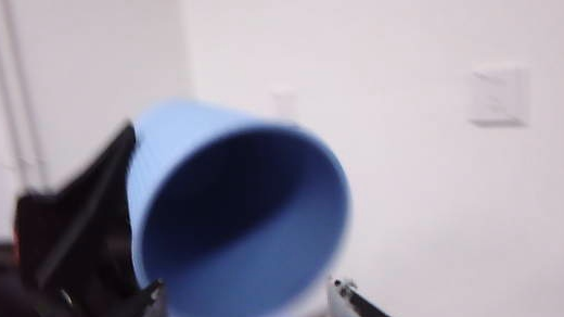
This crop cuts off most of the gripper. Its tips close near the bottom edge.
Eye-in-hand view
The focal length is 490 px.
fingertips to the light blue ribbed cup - 6 in
